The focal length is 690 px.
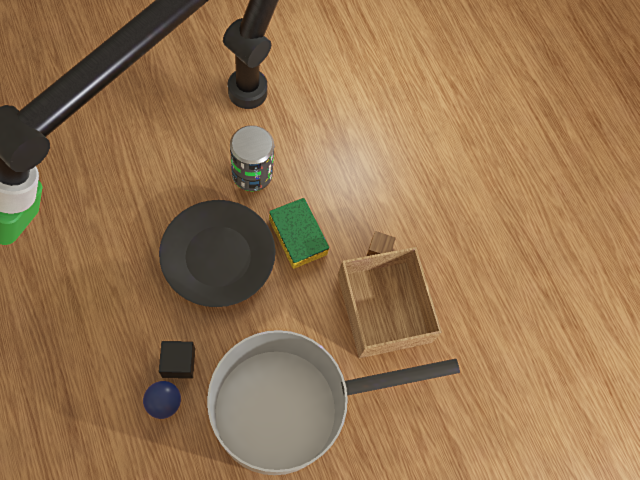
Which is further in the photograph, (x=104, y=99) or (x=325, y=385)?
(x=104, y=99)

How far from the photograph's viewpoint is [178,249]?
116.5 centimetres

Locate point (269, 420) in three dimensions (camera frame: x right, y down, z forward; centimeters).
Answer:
(-7.9, 28.3, 107.6)

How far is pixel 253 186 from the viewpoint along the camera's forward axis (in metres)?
1.206

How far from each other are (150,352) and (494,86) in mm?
830

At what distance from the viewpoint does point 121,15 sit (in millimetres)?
1349

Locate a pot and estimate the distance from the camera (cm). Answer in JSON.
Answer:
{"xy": [289, 399], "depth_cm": 109.1}

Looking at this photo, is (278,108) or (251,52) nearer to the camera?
(251,52)

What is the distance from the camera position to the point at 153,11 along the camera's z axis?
0.897 metres

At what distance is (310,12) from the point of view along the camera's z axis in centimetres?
139.3

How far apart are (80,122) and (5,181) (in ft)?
1.286

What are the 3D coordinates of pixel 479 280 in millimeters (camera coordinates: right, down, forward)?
(280, 71, 1203)

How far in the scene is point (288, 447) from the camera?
1.063 metres

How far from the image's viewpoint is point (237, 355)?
1050mm

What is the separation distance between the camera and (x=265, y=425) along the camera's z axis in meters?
1.072

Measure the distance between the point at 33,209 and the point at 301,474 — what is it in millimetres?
559

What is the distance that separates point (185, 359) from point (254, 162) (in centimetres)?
33.5

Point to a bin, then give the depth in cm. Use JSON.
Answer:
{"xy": [388, 302], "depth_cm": 116.9}

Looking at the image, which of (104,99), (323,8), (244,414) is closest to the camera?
(244,414)
